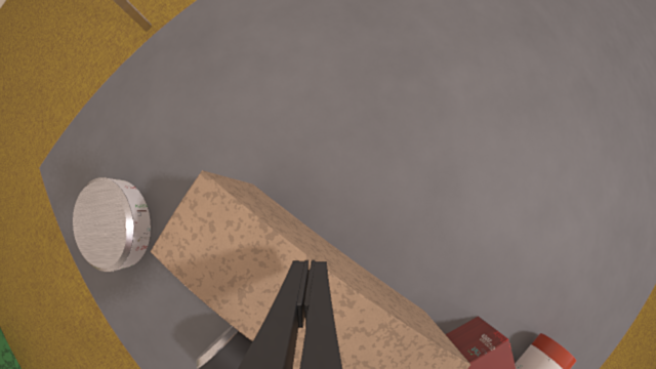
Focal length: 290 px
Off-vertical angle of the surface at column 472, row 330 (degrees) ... 0
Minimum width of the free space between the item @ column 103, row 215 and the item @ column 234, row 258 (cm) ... 7
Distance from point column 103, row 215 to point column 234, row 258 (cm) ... 16
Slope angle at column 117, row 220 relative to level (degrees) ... 0
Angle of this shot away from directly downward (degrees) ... 4
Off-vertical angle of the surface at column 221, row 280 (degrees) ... 90
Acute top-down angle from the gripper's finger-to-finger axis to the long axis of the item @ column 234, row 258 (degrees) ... 36
